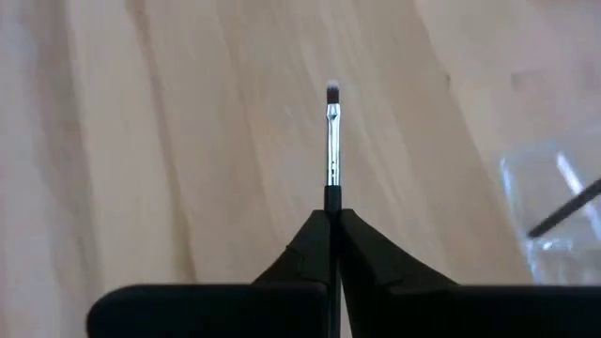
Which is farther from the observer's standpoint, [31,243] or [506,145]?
[506,145]

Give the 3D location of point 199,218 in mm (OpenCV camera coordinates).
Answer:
(-58, 27, 174)

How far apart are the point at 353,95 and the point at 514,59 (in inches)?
4.95

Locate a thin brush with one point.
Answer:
(331, 141)

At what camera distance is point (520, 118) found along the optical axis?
0.208 meters

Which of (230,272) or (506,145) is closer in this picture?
(230,272)

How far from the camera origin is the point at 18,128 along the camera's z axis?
17.9cm

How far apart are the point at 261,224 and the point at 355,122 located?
8.8 centimetres

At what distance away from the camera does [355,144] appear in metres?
0.193

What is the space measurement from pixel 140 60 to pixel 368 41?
0.503ft

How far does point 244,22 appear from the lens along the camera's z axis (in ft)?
0.689

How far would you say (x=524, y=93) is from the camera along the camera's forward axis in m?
0.214

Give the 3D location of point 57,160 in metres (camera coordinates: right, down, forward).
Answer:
(-0.141, -0.006, 0.176)

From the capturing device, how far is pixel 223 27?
207mm

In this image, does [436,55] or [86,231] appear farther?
[436,55]

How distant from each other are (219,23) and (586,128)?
26.4cm

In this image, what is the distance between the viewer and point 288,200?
181 millimetres

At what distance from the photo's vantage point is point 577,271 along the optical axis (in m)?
0.184
